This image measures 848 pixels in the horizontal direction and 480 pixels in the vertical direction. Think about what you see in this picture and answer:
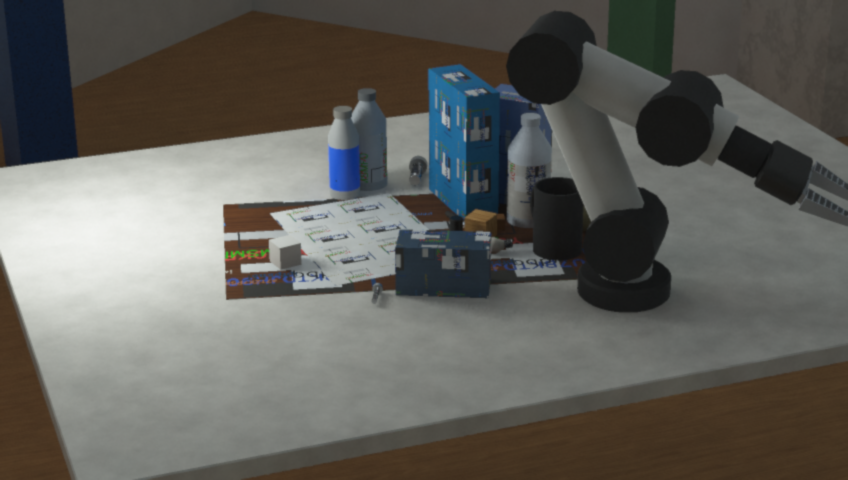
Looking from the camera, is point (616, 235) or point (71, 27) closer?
point (616, 235)

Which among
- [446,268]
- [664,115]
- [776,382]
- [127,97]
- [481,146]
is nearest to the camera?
[664,115]

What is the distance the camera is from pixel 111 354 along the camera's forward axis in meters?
2.304

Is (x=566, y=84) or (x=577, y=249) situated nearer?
(x=566, y=84)

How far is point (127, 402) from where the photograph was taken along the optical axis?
85.95 inches

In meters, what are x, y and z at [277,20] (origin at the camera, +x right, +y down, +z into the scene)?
(-0.553, -0.829, 6.366)

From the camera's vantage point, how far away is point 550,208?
2.542 meters

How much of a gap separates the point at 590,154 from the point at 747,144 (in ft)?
0.711

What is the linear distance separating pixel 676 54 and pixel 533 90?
343.4 centimetres

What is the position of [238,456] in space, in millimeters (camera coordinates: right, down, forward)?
(-227, 265, 2060)

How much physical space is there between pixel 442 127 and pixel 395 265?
0.368m

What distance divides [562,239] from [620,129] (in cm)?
59.4

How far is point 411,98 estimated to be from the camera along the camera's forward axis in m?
5.548

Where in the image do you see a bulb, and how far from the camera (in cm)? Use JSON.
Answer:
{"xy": [500, 245], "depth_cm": 258.6}

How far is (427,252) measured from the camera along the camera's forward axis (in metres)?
2.433

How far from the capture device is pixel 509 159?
2665mm

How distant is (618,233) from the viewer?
237.2 cm

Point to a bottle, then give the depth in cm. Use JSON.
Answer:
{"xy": [526, 169], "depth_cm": 264.7}

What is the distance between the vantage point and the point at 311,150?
9.868 feet
